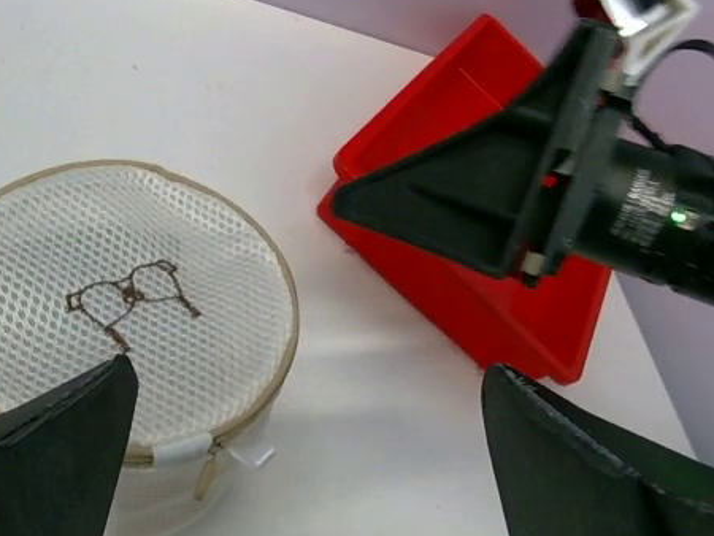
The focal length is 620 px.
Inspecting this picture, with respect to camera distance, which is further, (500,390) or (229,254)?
(229,254)

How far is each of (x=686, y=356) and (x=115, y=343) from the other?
74.0cm

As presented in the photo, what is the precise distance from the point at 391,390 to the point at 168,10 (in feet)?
1.41

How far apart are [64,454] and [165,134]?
1.548ft

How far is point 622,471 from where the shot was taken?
83 mm

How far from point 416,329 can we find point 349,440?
13.9 cm

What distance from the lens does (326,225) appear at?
58.6cm

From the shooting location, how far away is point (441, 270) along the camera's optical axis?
538mm

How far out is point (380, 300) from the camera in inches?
22.67

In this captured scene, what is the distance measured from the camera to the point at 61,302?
26.4 cm

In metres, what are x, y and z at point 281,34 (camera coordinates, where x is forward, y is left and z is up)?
(0.698, 0.084, 0.259)

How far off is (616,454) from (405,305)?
1.641 ft

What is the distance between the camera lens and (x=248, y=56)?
0.65 metres

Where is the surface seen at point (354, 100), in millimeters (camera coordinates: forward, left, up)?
(707, 3, 187)

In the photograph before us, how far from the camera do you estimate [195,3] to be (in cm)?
64.8

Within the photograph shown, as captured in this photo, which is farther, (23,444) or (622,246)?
(622,246)

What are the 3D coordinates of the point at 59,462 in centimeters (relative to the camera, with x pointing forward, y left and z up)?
(10.5, 5.2, -3.4)

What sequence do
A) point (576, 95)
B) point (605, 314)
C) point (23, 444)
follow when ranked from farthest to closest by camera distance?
1. point (605, 314)
2. point (576, 95)
3. point (23, 444)

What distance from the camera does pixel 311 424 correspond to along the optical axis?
473mm

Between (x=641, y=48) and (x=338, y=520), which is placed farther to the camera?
(x=338, y=520)

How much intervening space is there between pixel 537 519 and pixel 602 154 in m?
0.18

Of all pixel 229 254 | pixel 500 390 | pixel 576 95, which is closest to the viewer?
pixel 500 390

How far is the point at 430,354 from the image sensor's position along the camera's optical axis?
57.5 centimetres
